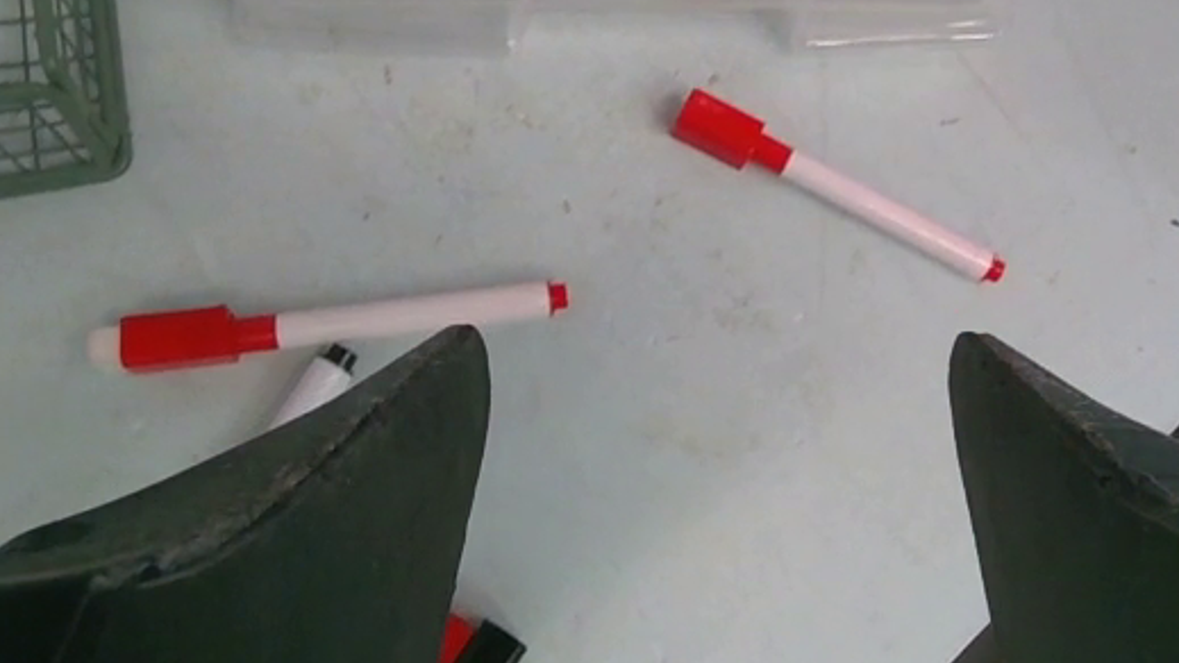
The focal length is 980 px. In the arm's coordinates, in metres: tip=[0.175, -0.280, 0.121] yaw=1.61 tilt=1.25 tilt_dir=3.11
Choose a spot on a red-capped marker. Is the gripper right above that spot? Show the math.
Red-capped marker: pixel (714, 128)
Going straight down, the gripper lands at: (622, 459)
Gap right in the image: about 0.022 m
Gap up in the image: about 0.092 m
Image right, in the arm's axes = (cos(yaw), sin(yaw)) = (cos(1.61), sin(1.61)) = (-0.039, 0.999)
Image up, in the arm's axes = (-sin(yaw), cos(yaw)) = (-0.999, -0.039)
Move = gap right * image right + gap up * image up = 0.022 * (-0.039, 0.999) + 0.092 * (-0.999, -0.039) = (-0.093, 0.018) m
New position = tip + move = (0.175, -0.280) + (-0.093, 0.018) = (0.082, -0.262) m
Length of the move = sqrt((-0.093)^2 + 0.018^2) = 0.095 m
Lined up (within 0.02 m)? 0.095 >= 0.02, so no
